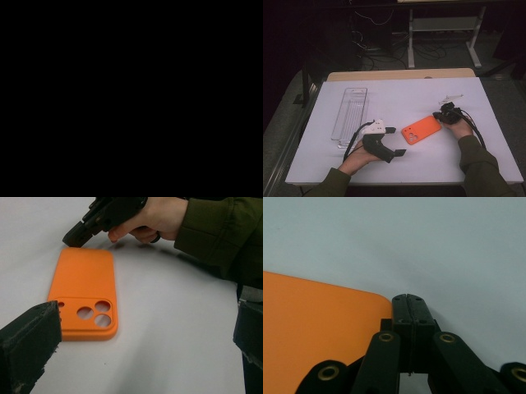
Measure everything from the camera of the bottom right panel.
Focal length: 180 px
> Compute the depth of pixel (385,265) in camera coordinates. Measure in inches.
5.4 in
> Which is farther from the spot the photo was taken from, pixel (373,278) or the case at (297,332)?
pixel (373,278)
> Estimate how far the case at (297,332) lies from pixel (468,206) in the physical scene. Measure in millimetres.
178 mm
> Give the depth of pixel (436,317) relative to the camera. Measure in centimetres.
11.8 cm
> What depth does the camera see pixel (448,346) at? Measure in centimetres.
6.4 cm
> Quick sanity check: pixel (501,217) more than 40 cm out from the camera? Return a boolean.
false
